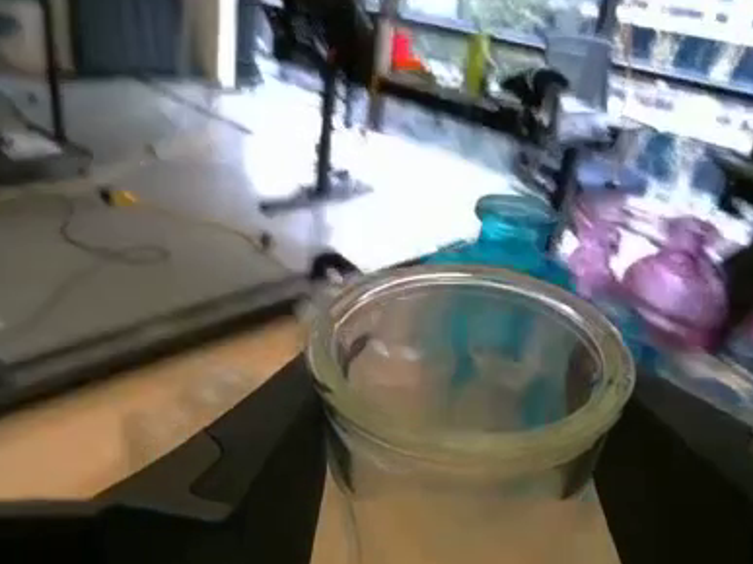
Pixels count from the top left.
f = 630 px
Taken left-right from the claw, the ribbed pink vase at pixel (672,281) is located 14.7 centimetres to the right.
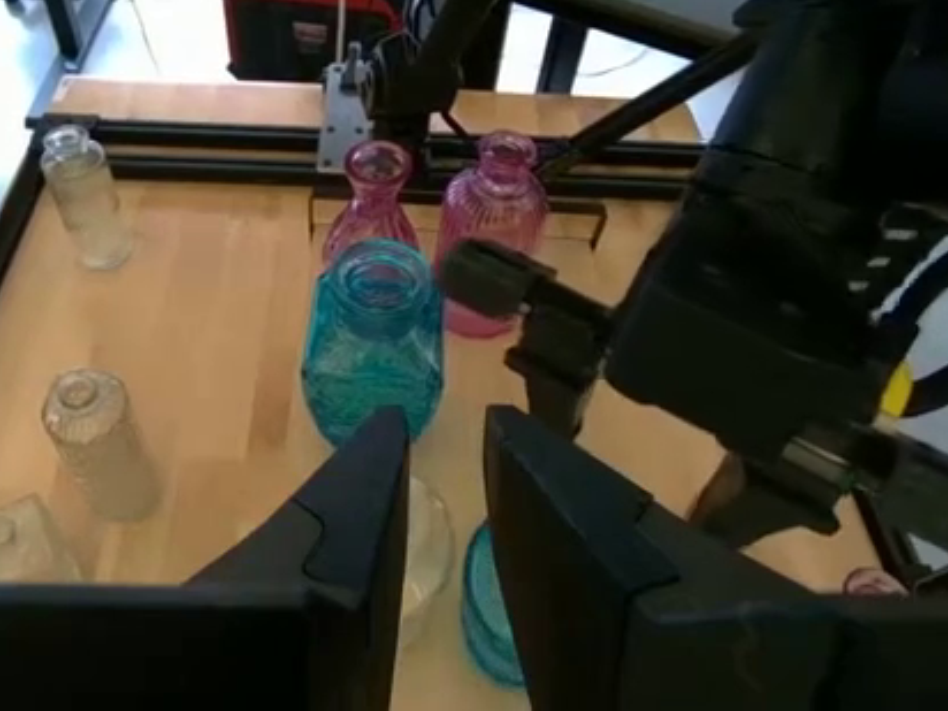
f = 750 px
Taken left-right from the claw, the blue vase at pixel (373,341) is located 1.0 centimetres to the left.
